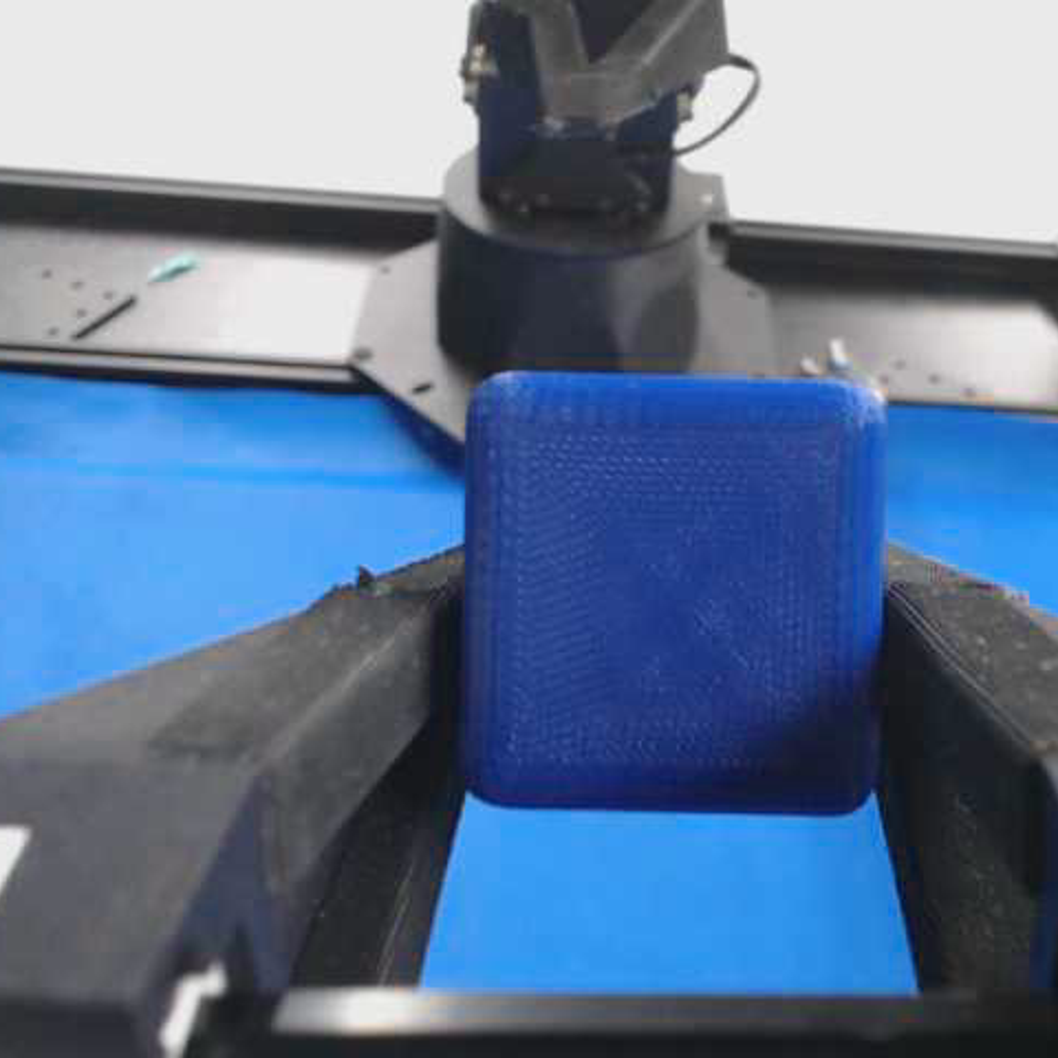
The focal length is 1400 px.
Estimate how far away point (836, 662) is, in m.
0.130
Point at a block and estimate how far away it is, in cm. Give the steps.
Location: (673, 591)
Edges: (467, 589), (885, 598)
Size in the image = √((885 - 467)² + (598 - 589)²) = 418 px
Real size ≈ 3.9 cm
Depth = focal length · real size / size in the image = 1400 · 3.9 / 418 = 13.1 cm
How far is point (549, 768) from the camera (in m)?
0.129
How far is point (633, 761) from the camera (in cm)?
12.8
